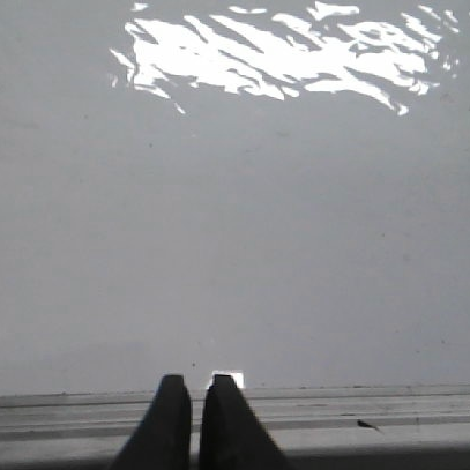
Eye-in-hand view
sideways move to the grey ledge seen at (x=409, y=422): Right by 0.070 m
remaining stroke from the fingertips to the grey ledge seen at (x=409, y=422): 0.059 m
